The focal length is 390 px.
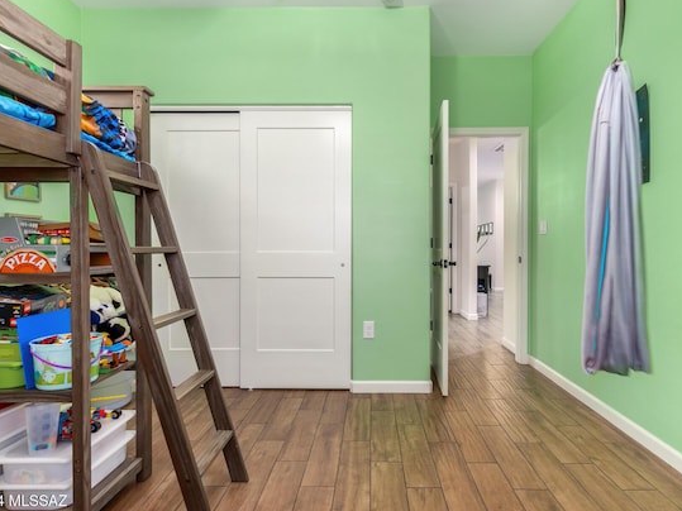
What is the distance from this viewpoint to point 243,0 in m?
2.67

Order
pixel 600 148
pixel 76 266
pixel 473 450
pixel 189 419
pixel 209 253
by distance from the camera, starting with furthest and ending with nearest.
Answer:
pixel 209 253, pixel 189 419, pixel 473 450, pixel 600 148, pixel 76 266

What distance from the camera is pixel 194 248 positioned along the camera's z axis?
2.87 metres

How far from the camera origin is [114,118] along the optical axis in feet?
5.02

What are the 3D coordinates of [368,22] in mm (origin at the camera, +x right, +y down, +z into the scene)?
(199, -1609, 2688)

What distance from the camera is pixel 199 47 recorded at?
9.13 feet

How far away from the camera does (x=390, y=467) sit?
5.78ft

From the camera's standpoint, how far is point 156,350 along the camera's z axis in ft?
4.36

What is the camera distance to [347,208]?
275 centimetres

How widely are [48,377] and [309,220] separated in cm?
176

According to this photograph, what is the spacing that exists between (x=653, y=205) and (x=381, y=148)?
1.61 m

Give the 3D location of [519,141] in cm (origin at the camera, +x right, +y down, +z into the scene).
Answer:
(154, -98, 328)

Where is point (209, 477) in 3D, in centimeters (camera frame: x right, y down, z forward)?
(-57, 97, 175)

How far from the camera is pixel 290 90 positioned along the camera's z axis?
2.75m

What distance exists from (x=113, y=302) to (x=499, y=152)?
6029 millimetres

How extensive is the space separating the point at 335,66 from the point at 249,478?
2.52m

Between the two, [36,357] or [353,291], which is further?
[353,291]

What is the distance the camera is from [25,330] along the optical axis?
135 cm

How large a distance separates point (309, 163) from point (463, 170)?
3.42 meters

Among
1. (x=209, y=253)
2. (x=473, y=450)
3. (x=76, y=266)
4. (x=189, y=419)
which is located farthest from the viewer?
(x=209, y=253)

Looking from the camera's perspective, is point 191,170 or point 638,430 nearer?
point 638,430

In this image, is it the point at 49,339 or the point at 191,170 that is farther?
the point at 191,170

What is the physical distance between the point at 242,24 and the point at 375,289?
2.05m
